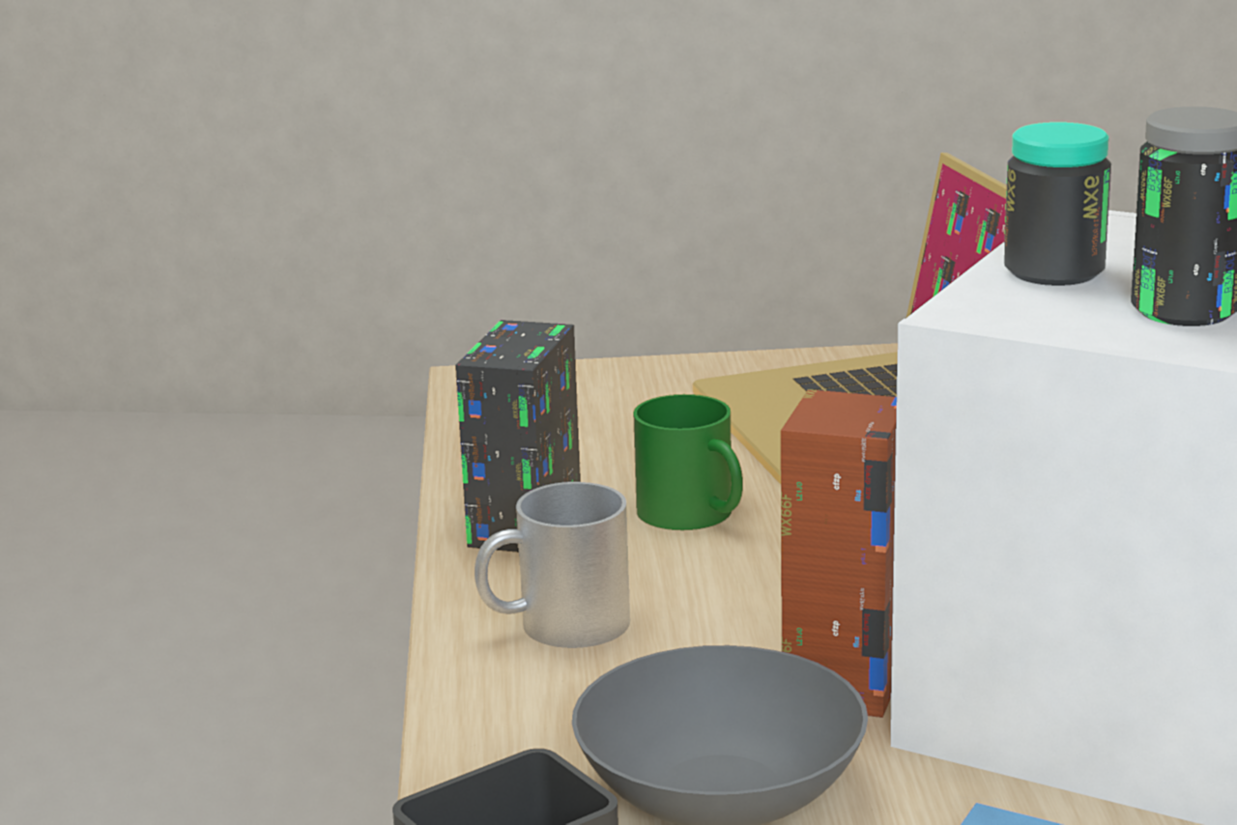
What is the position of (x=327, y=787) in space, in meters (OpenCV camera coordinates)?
(-0.405, 0.522, 2.911)

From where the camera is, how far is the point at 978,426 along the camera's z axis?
50.97 inches

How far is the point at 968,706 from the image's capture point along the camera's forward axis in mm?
1368

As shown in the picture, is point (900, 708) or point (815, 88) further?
point (815, 88)

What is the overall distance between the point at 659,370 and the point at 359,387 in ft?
7.137

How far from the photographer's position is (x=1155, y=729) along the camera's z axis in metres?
1.305

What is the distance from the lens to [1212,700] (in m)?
1.278

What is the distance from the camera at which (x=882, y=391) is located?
78.10 inches

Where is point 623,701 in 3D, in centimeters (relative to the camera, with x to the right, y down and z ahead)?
(0.4, 19.4, 140.2)

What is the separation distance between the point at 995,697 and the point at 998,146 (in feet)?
8.643

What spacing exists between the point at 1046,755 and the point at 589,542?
367 mm

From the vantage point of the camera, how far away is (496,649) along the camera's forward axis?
1556 mm

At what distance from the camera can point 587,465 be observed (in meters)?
1.875

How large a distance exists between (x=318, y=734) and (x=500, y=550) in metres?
1.421

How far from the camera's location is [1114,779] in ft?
4.368

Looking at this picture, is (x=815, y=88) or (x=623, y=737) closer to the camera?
(x=623, y=737)

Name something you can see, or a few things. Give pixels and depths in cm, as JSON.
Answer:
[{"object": "jar", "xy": [1057, 204], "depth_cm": 133.1}, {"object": "bowl", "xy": [719, 732], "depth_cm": 141.3}]

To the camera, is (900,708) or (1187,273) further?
(900,708)
